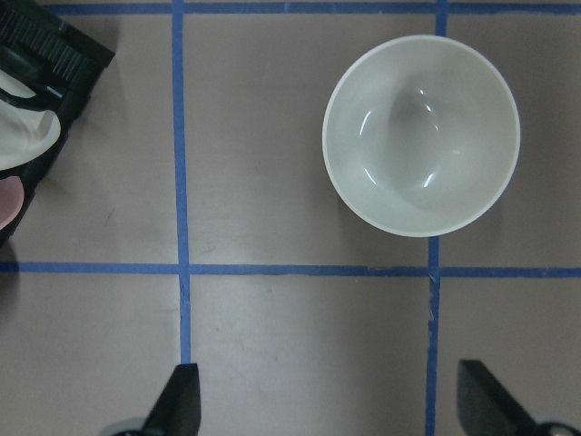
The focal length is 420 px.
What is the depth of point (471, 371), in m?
0.127
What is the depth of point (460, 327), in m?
0.418
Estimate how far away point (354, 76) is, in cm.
35.0
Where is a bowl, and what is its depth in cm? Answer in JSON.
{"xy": [422, 127], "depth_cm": 39.4}
